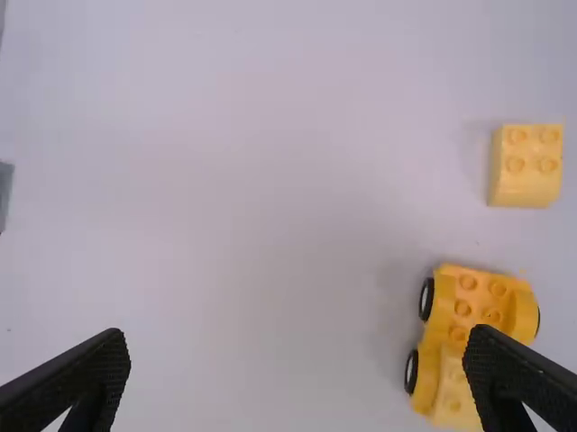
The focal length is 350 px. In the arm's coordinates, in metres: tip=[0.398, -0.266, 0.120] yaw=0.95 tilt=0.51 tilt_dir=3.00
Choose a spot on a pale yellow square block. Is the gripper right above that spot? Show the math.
Pale yellow square block: pixel (527, 150)
Where the gripper would land: (352, 269)
Offset right in the picture ≈ 0.099 m
Offset up in the picture ≈ 0.072 m
Picture right, in the arm's axes = (cos(yaw), sin(yaw)) = (cos(0.95), sin(0.95)) = (0.582, 0.813)
Picture up, in the arm's axes = (-sin(yaw), cos(yaw)) = (-0.813, 0.582)
Move = offset right * picture right + offset up * picture up = 0.099 * (0.582, 0.813) + 0.072 * (-0.813, 0.582) = (-0.001, 0.122) m
New position = tip + move = (0.398, -0.266) + (-0.001, 0.122) = (0.397, -0.144) m
Distance to move = sqrt((-0.001)^2 + 0.122^2) = 0.122 m
Lined up (within 0.02 m)? 0.122 >= 0.02, so no
